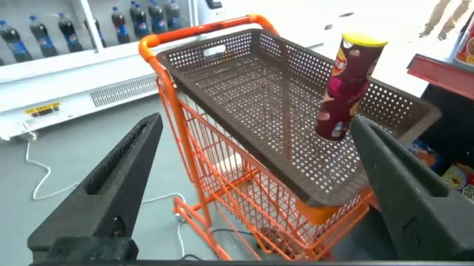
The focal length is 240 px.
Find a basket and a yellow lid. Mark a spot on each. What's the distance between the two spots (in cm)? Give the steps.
Basket: at (234, 106), depth ≈ 56.7 cm
Yellow lid: at (359, 39), depth ≈ 35.4 cm
Gap across the image ≈ 20.0 cm
Depth gap = 56.7 - 35.4 = 21.3 cm
Straight-line distance = √(gap across the image² + depth gap²) = √(20.0² + 21.3²) = 29.2 cm
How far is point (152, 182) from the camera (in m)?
1.267
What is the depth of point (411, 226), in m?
0.083
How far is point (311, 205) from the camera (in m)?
0.322
